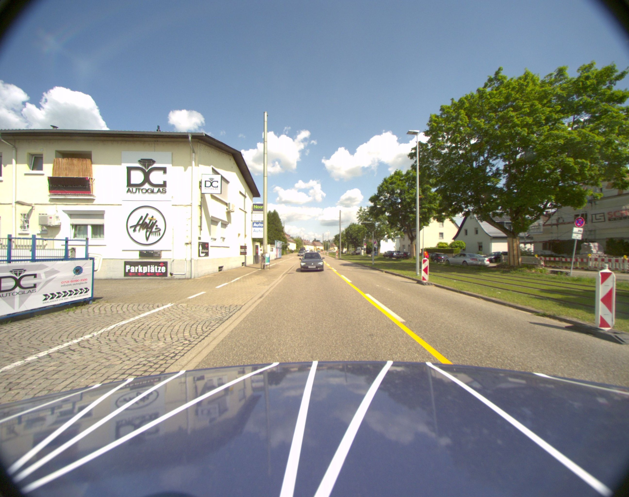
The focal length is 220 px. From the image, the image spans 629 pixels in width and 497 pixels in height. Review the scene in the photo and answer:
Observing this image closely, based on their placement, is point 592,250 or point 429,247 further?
point 429,247

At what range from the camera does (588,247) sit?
19.9m

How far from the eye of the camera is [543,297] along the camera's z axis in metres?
8.03

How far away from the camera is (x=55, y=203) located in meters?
11.2

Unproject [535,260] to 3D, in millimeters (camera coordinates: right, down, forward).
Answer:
(25611, 1149, 25724)

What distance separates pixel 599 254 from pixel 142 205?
117ft

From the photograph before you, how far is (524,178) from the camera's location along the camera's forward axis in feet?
50.8

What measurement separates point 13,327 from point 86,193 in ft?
30.5

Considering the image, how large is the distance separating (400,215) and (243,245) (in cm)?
2853

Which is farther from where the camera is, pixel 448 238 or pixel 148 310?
pixel 448 238

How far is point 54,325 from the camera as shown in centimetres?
485

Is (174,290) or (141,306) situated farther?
(174,290)

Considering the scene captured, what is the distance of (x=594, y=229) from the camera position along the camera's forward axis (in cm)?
2263

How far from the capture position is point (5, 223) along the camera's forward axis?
438 inches

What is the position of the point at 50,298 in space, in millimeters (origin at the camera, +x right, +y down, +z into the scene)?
(-6123, 1096, 5091)

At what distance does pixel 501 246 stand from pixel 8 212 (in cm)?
5169

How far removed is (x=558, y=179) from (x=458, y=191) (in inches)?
223

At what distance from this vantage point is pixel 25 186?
1113 centimetres

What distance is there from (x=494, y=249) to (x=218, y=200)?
41.4 metres

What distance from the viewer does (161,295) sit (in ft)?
26.0

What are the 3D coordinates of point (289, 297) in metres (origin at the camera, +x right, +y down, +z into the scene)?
(-0.96, 1.70, 8.13)

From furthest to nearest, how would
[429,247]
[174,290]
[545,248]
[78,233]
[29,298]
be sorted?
[429,247] > [545,248] > [78,233] > [174,290] > [29,298]

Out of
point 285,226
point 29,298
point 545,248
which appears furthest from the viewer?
point 285,226
